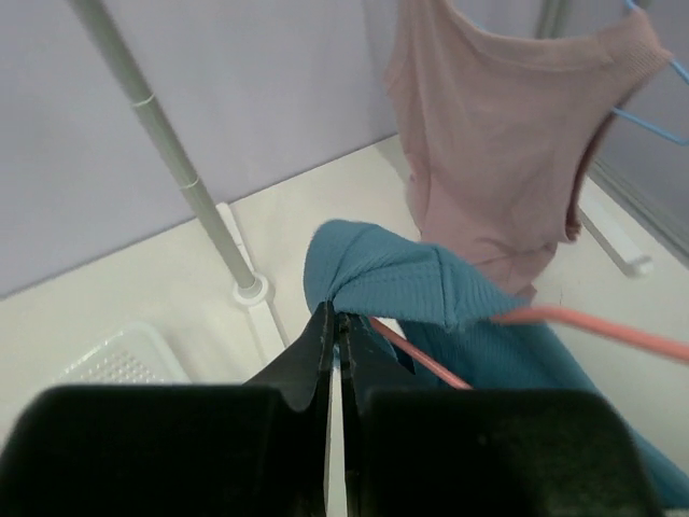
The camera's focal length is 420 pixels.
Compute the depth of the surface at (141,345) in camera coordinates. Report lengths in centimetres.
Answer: It's 52.8 cm away.
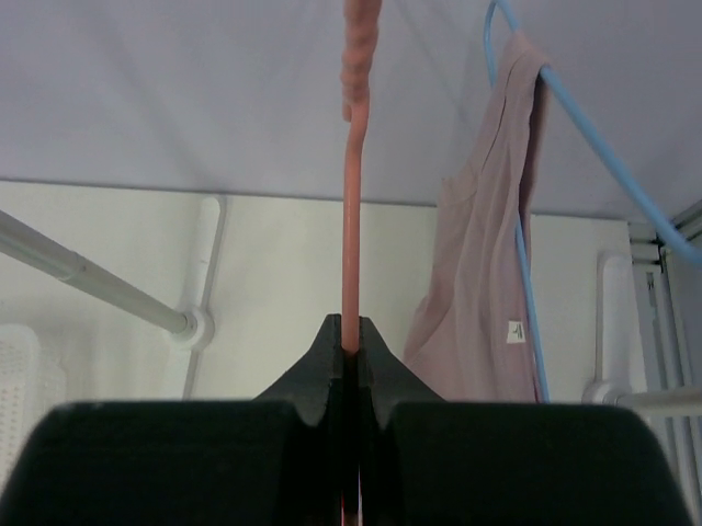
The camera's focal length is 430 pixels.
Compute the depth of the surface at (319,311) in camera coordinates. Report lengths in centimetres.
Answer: It's 55.5 cm away.
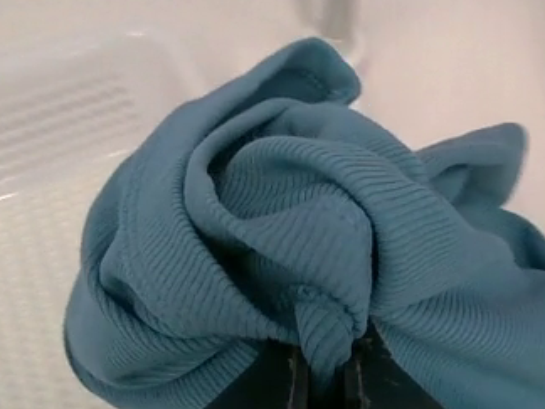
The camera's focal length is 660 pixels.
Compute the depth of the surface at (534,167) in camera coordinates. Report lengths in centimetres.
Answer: It's 53.7 cm away.
